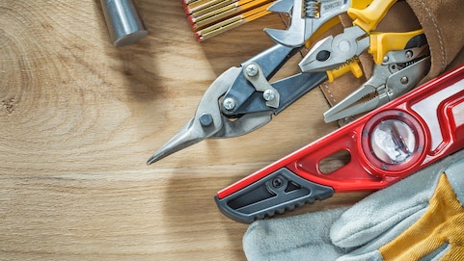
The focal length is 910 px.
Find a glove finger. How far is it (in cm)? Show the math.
Pixel: (387, 207)
Endpoints: (334, 242), (463, 155)
Span in the image = √((463 - 334)² + (242 - 155)²) = 156 px
True span ≈ 11.0 cm
Distance = focal length · true span / span in the image = 910 · 11.0 / 156 = 64.2 cm
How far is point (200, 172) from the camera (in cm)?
67.3
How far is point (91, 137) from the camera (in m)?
0.672
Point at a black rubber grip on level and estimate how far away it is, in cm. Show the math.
Pixel: (271, 196)
Endpoints: (219, 208), (333, 189)
Span in the image = √((333 - 219)² + (208 - 189)²) = 116 px
True span ≈ 8.3 cm
Distance = focal length · true span / span in the image = 910 · 8.3 / 116 = 65.1 cm
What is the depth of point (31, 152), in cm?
67.2
